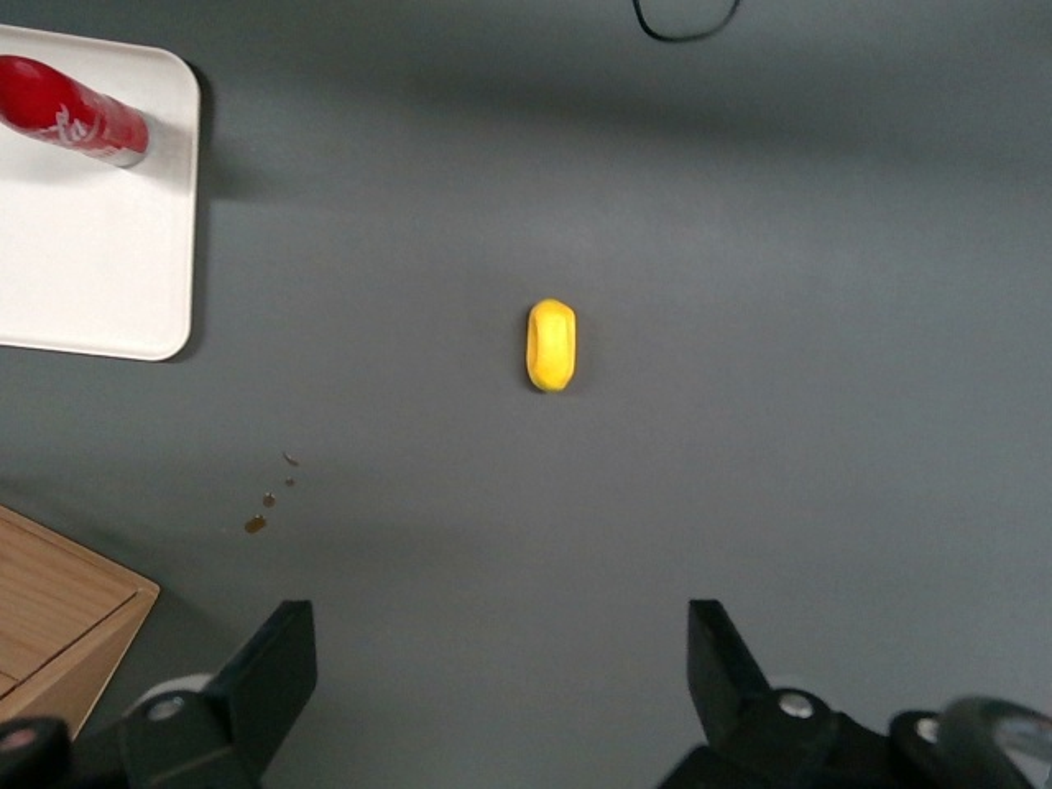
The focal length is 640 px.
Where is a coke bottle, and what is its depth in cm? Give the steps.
Position in the image: (74, 112)
Edges: (55, 143), (81, 85)
Apparent span = √((81 − 55)² + (143 − 85)²) = 64 px
Actual span ≈ 4.7 cm
Depth = focal length × actual span ÷ apparent span = 640 × 4.7 ÷ 64 = 47.0 cm
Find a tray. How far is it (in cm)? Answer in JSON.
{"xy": [81, 262], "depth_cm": 56.3}
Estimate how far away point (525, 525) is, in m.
0.63
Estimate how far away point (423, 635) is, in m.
0.64
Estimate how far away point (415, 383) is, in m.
0.60
